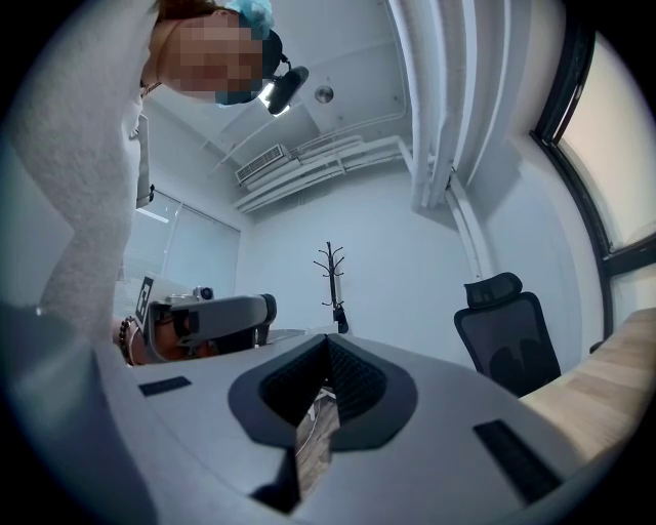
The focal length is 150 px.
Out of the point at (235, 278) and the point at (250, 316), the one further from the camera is the point at (235, 278).
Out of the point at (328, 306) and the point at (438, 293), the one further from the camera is the point at (328, 306).
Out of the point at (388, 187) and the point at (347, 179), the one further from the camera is the point at (347, 179).
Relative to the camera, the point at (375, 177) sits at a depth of 2.0 metres.
